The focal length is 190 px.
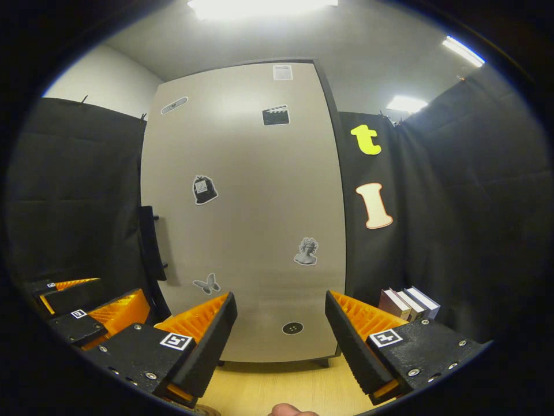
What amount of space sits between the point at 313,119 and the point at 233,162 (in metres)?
0.169

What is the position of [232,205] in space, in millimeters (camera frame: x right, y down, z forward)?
(-75, -4, 300)

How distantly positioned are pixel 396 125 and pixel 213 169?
1.477m

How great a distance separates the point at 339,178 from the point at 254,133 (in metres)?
0.171

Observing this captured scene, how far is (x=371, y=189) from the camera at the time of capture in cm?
99.8

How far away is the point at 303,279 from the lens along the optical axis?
0.992 ft

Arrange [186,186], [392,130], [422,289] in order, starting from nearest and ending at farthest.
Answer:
[186,186]
[422,289]
[392,130]

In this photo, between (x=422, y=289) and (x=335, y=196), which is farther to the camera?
(x=422, y=289)

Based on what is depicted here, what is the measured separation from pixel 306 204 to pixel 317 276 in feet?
0.483

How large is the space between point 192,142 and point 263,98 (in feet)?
0.536

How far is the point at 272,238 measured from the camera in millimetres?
303

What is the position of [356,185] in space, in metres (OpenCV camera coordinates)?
(0.478, -0.157, 1.019)

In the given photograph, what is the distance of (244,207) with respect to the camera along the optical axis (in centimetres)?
30.0

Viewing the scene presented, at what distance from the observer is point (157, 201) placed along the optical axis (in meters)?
0.297

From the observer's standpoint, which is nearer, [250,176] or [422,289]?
[250,176]

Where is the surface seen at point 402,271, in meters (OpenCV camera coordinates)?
(0.728, 0.414, 0.818)

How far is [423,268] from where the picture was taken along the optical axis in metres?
0.715

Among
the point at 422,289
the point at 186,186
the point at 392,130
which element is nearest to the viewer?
the point at 186,186

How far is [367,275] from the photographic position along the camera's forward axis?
0.835 m

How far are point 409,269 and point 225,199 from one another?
1069 millimetres

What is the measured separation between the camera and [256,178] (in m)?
0.299

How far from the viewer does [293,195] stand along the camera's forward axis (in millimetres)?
300
